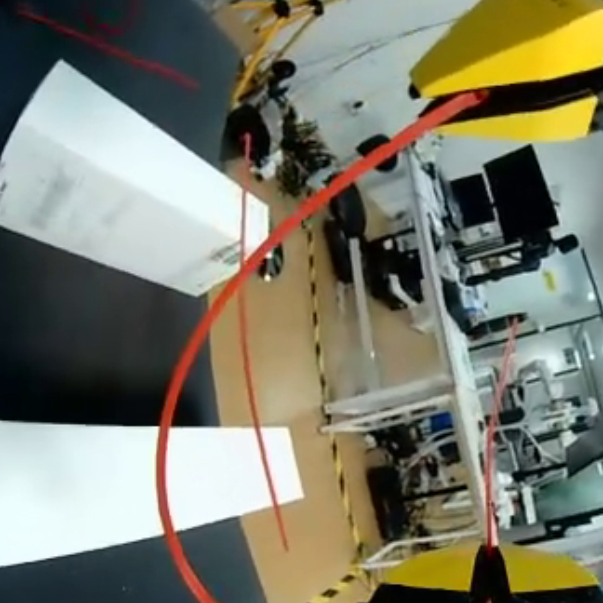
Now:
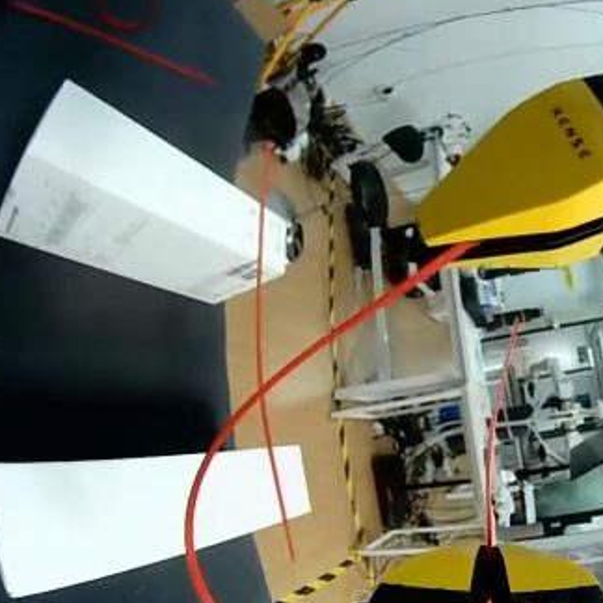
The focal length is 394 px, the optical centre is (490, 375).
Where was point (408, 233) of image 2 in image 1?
[387, 245]
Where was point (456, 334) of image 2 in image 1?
[443, 341]
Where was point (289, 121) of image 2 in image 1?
[263, 138]
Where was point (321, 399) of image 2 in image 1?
[310, 413]
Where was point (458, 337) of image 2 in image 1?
[445, 344]
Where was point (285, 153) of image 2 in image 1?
[261, 171]
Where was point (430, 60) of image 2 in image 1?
[399, 70]
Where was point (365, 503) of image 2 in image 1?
[362, 516]
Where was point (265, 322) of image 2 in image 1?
[250, 339]
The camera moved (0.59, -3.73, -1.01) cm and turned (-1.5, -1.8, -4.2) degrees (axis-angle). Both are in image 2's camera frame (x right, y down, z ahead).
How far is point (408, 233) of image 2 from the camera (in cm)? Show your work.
In image 1: (387, 245)
Lens distortion: too large to triangulate
Depth by eye ~ 291.5 cm
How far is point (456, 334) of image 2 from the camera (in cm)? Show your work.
In image 1: (443, 341)
Lens distortion: small
Corrected for the turn = (443, 341) rotated by (1.5, 1.8, 4.2) degrees = (458, 328)
Shift in y = 328 - 334 = -6 px, too small to triangulate
Depth by eye ~ 180.0 cm
